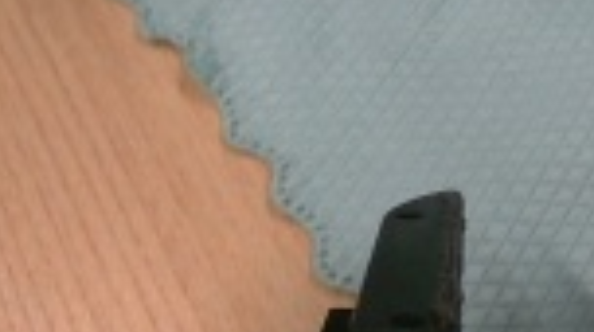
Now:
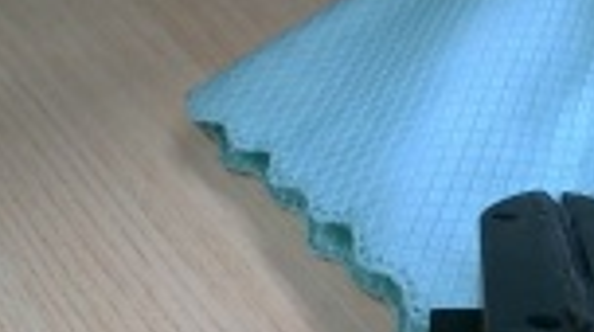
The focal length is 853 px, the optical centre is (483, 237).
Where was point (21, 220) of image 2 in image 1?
[6, 239]
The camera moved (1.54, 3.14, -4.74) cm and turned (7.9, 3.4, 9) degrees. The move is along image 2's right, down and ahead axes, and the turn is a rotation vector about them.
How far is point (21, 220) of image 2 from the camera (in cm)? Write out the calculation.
Match in image 1: (6, 239)
Lens distortion: small
With the camera's turn undone = (6, 239) rotated by (-7.9, -3.4, -9) degrees = (-55, 442)
Shift in y = 442 - 220 = 222 px
Pixels from centre = 442 - 237 = 205 px
Depth = (focal length * move down - pixels from centre * move ahead) / shift = (853 * 3.14 - 205 * (-4.74)) / 222 = (2678.42 - (-971.7)) / 222 = 3650.12 / 222 = 16.4 cm
